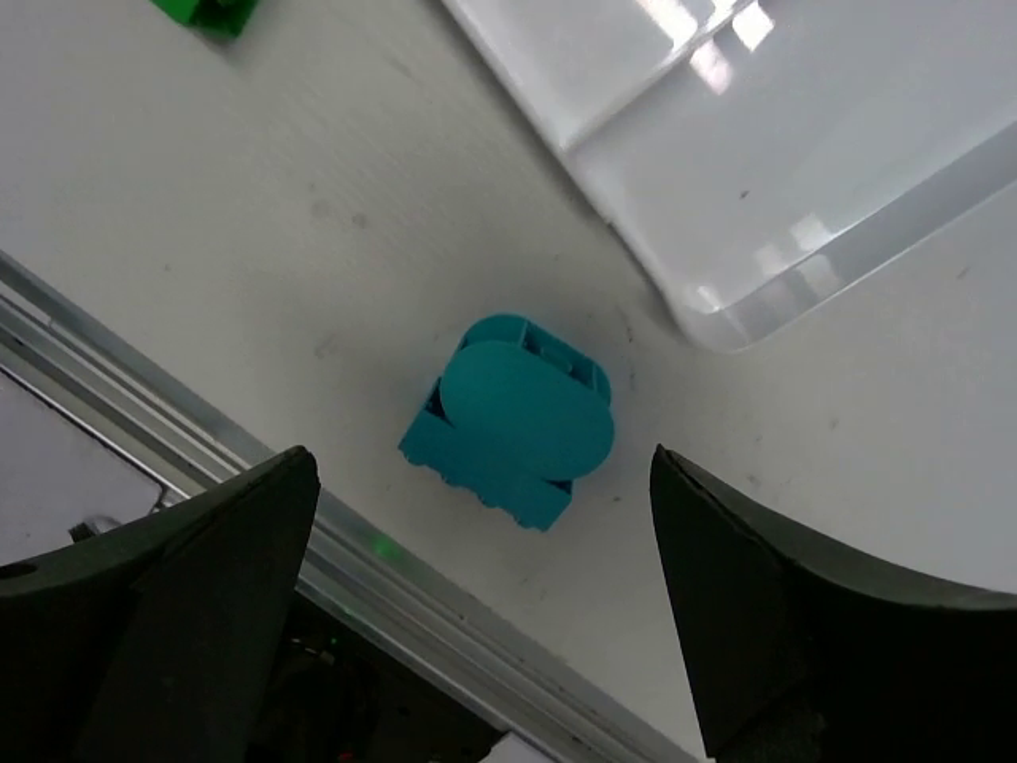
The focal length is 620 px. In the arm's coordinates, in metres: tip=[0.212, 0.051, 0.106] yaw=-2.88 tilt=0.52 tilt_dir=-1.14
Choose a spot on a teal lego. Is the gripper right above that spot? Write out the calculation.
Teal lego: pixel (514, 425)
Where the gripper would land: (509, 370)
Gap right in the picture ≈ 0.002 m
Gap up in the picture ≈ -0.020 m
Picture right, in the arm's axes = (cos(yaw), sin(yaw)) = (cos(-2.88), sin(-2.88)) = (-0.966, -0.259)
Picture up, in the arm's axes = (-sin(yaw), cos(yaw)) = (0.259, -0.966)
Move = gap right * picture right + gap up * picture up = 0.002 * (-0.966, -0.259) + (-0.020) * (0.259, -0.966) = (-0.007, 0.019) m
New position = tip + move = (0.212, 0.051) + (-0.007, 0.019) = (0.205, 0.070) m
Length of the move = sqrt((-0.007)^2 + 0.019^2) = 0.02025 m
Lined up (within 0.02 m)? 0.02025 >= 0.02, so no
